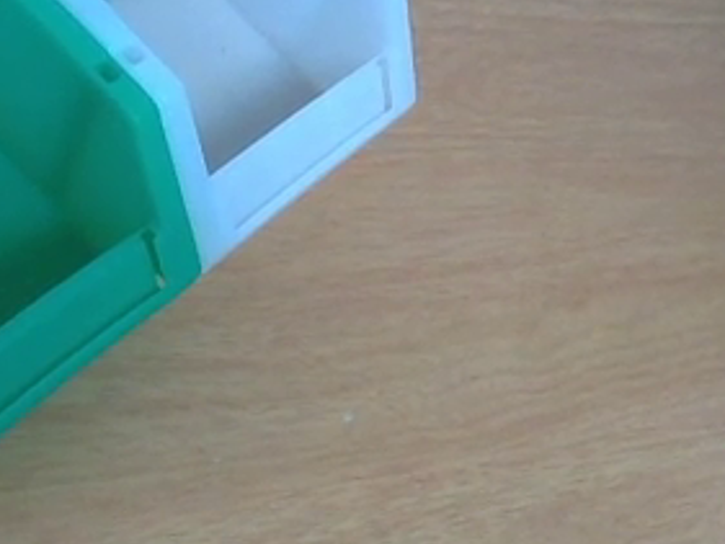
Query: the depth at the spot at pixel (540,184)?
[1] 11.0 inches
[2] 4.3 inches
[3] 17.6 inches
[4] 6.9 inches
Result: [3] 17.6 inches
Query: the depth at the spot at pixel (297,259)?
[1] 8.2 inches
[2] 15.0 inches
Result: [2] 15.0 inches
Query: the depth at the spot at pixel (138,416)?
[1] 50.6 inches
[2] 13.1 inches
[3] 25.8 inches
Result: [2] 13.1 inches
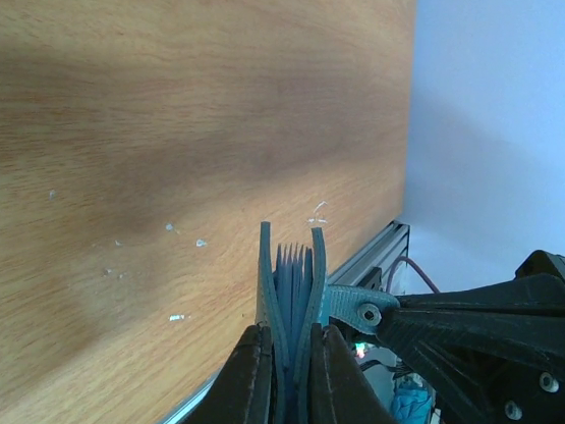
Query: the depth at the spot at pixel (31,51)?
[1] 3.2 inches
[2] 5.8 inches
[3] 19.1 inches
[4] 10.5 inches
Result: [2] 5.8 inches
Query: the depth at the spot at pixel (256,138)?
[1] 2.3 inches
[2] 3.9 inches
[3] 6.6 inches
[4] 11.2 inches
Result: [4] 11.2 inches
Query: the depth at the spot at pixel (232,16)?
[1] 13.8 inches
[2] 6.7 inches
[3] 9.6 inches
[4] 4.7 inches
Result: [3] 9.6 inches
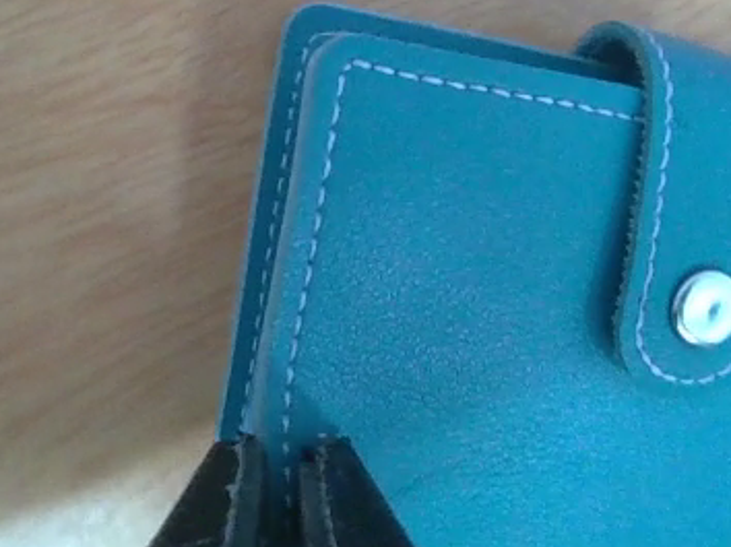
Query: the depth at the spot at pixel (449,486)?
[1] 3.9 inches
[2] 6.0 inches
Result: [1] 3.9 inches
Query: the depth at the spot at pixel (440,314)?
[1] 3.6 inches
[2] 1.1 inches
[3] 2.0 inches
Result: [1] 3.6 inches
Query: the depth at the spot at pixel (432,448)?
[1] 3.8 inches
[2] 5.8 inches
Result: [1] 3.8 inches
